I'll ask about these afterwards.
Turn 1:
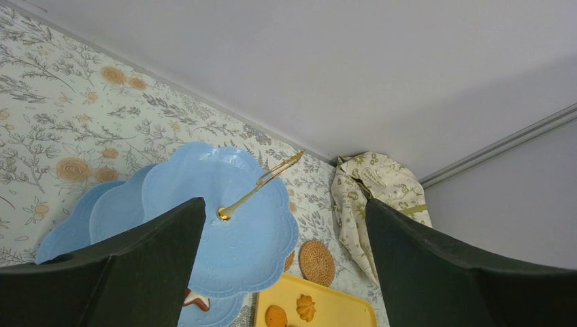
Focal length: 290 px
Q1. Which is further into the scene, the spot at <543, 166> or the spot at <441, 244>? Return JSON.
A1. {"value": "spot at <543, 166>"}

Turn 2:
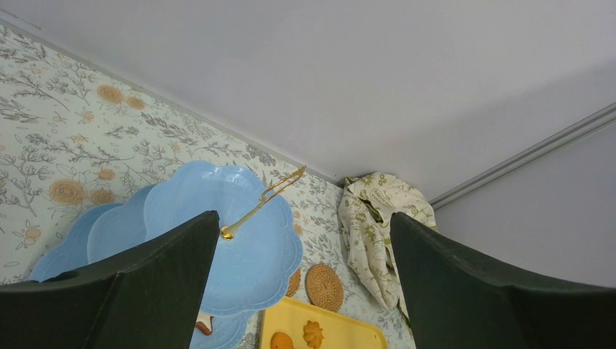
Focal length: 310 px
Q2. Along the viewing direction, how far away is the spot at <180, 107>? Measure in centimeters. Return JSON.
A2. {"value_cm": 62.2}

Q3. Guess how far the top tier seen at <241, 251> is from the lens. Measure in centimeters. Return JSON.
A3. {"value_cm": 29.8}

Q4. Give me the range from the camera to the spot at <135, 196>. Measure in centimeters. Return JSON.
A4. {"value_cm": 34.6}

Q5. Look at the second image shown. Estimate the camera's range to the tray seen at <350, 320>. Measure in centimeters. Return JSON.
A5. {"value_cm": 62.1}

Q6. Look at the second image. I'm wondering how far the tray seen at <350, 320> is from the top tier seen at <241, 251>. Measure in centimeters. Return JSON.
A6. {"value_cm": 41.4}

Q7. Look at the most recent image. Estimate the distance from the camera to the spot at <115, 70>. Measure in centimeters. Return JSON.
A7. {"value_cm": 56.2}

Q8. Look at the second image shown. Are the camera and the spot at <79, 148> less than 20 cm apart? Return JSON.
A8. {"value": false}

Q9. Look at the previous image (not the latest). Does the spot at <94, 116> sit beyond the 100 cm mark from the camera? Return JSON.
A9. {"value": false}

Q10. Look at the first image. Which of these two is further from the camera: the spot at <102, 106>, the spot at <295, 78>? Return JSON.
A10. {"value": "spot at <295, 78>"}

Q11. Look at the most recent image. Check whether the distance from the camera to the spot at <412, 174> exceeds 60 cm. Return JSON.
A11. {"value": true}

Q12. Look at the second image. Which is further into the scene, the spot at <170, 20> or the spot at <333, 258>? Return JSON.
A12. {"value": "spot at <333, 258>"}

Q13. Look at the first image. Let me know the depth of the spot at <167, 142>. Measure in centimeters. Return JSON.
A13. {"value_cm": 52.2}

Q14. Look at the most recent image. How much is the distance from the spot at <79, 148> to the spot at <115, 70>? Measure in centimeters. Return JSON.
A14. {"value_cm": 19.1}

